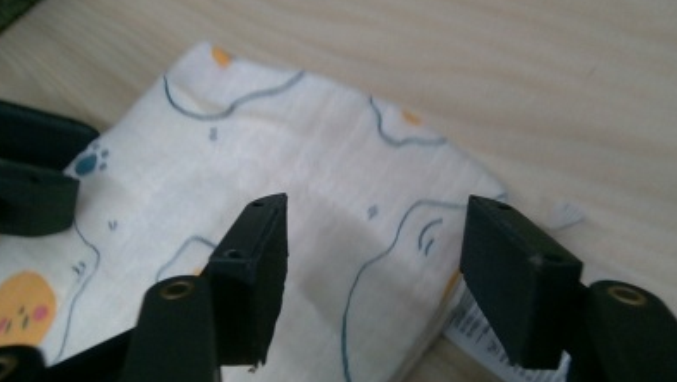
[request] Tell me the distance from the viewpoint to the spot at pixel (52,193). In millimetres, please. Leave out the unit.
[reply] 131
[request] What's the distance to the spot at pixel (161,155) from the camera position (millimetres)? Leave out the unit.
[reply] 146
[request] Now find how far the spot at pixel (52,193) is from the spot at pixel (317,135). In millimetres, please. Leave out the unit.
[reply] 96
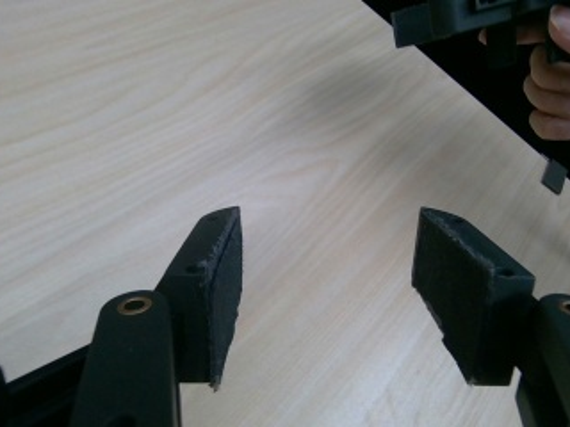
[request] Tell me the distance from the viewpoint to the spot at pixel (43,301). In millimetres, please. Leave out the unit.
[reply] 201
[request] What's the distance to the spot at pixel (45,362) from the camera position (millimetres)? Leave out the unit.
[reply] 188
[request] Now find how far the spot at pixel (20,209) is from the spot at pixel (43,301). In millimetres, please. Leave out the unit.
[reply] 57
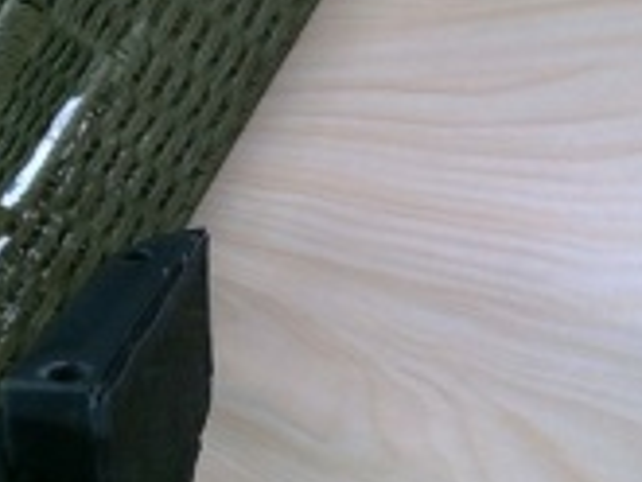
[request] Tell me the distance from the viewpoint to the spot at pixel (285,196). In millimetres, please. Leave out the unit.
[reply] 367
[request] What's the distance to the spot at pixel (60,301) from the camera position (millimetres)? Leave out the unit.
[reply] 389
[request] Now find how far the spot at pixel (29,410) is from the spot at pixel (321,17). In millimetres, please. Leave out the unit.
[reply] 385
